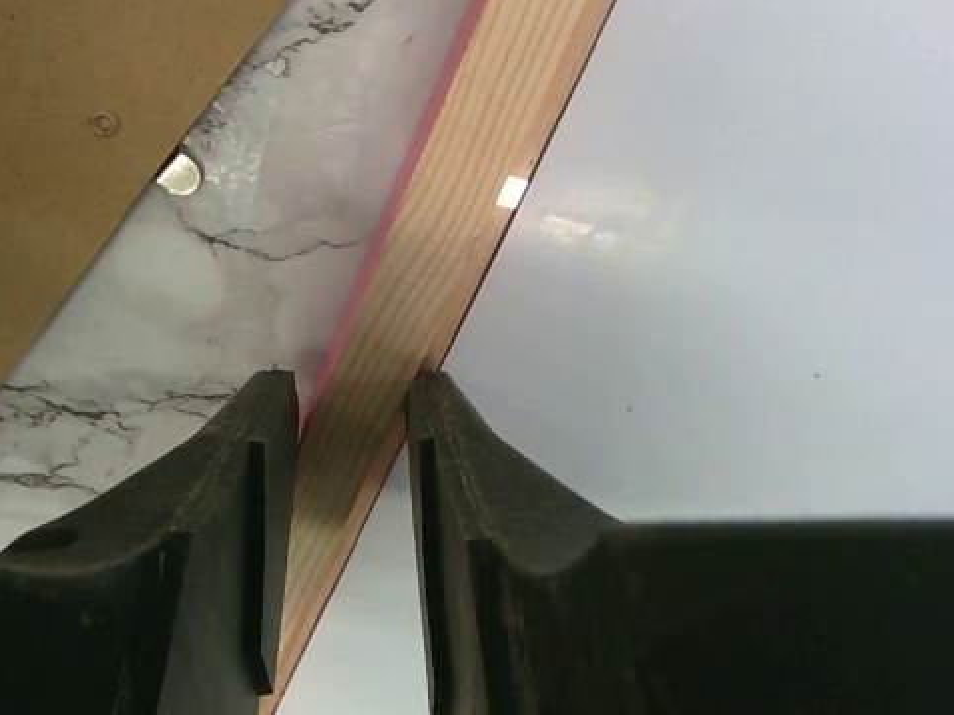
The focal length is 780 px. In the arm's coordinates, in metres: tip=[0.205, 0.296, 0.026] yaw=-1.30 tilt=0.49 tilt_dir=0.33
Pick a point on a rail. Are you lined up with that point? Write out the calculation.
Rail: pixel (355, 385)
Spot straight below the gripper: (353, 392)
Offset right in the picture ~ 0.000 m
Offset up in the picture ~ 0.003 m
Picture right, in the arm's axes = (cos(yaw), sin(yaw)) = (cos(-1.30), sin(-1.30)) = (0.267, -0.964)
Picture up, in the arm's axes = (-sin(yaw), cos(yaw)) = (0.964, 0.267)
Move = offset right * picture right + offset up * picture up = 0.000 * (0.267, -0.964) + 0.003 * (0.964, 0.267) = (0.003, 0.001) m
Target = tip + move = (0.205, 0.296) + (0.003, 0.001) = (0.208, 0.297) m
Distance to move = sqrt(0.003**2 + 0.001**2) = 0.003 m
Lined up (within 0.02 m)? 0.003 < 0.02, so yes
